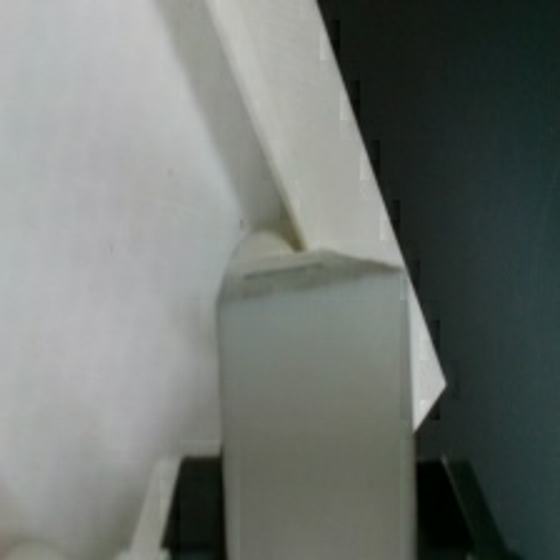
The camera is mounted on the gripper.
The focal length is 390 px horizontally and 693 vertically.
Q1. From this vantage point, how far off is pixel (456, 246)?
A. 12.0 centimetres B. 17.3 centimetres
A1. B

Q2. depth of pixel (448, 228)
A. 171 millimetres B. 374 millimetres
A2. A

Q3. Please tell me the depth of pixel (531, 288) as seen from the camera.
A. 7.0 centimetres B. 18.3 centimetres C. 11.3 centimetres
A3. B

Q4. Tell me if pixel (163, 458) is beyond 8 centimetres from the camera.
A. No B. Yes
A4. B

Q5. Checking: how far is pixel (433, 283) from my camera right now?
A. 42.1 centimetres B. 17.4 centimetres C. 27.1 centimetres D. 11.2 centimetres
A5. B

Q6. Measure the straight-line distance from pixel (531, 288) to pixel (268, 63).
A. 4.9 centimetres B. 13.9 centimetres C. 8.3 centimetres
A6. B

